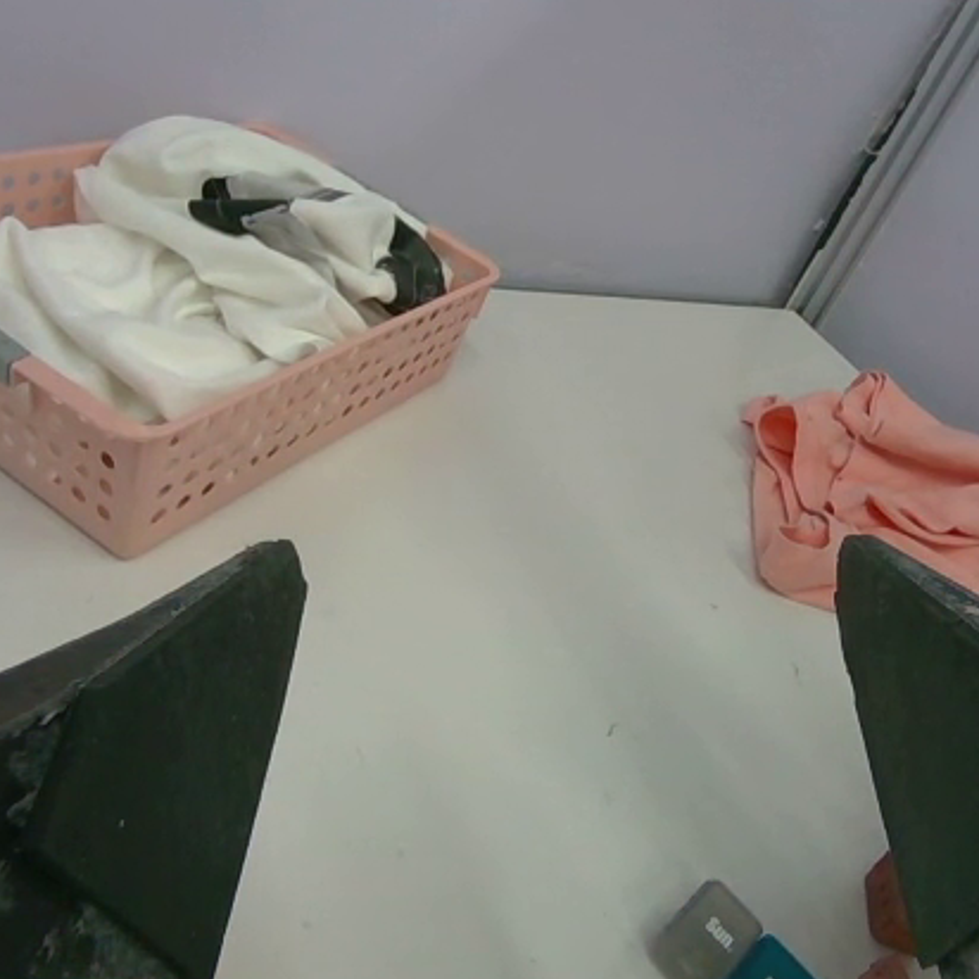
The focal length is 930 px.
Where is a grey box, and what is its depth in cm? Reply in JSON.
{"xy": [704, 939], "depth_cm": 34.8}
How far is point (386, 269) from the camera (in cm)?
54.3
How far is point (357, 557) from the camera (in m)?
0.47
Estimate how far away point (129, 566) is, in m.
0.41
